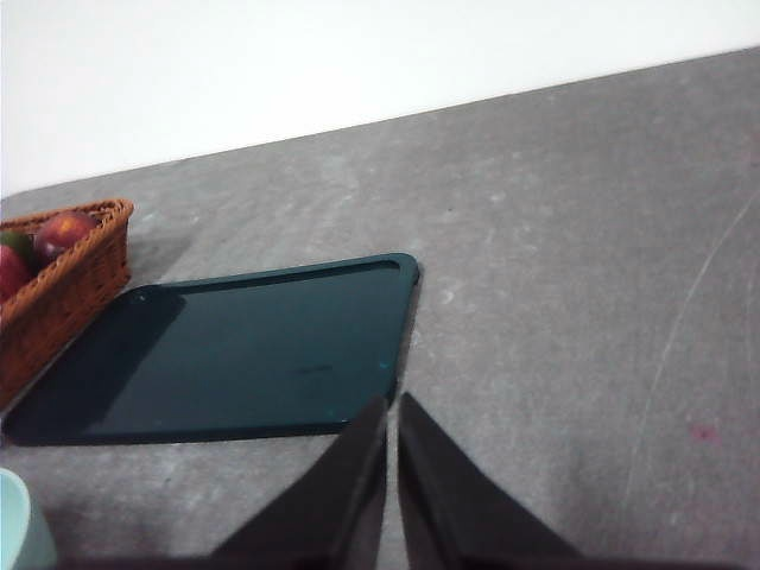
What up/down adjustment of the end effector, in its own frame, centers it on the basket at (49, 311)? The up/down offset of the basket at (49, 311) from the tool axis, in the tool frame, is 93 mm down.
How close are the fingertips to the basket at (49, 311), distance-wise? The distance from the fingertips to the basket at (49, 311) is 378 mm.
